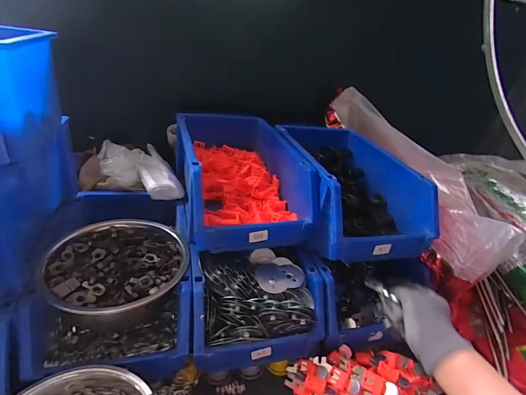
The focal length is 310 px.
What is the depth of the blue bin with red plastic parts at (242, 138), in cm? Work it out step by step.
Edges: (177, 171), (315, 172)
Actual size: about 26.7 cm
Apparent size = sqrt((315 - 177)^2 + (172 - 171)^2) = 138 px
Distance from the camera = focal length * actual size / apparent size = 310 * 26.7 / 138 = 60.0 cm
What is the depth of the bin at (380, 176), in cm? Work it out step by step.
Edges: (276, 126), (438, 236)
Actual size: about 40.1 cm
Apparent size = sqrt((438 - 276)^2 + (236 - 126)^2) = 196 px
Distance from the camera = focal length * actual size / apparent size = 310 * 40.1 / 196 = 63.4 cm
